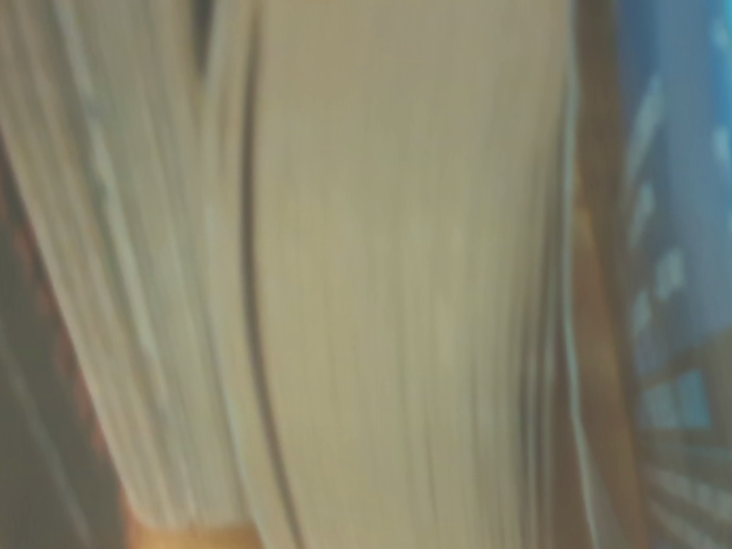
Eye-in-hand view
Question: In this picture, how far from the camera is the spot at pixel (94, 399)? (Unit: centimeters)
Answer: Around 13.4 centimeters.

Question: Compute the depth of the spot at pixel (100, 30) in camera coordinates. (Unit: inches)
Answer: Around 3.8 inches.

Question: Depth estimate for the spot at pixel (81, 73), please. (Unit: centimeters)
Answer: The depth is 10.1 centimeters.

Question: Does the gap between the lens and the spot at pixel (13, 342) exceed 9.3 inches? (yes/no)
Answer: no

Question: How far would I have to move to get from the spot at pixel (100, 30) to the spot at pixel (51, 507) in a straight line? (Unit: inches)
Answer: That's roughly 1.8 inches.

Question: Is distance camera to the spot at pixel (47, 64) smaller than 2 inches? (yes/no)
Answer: no

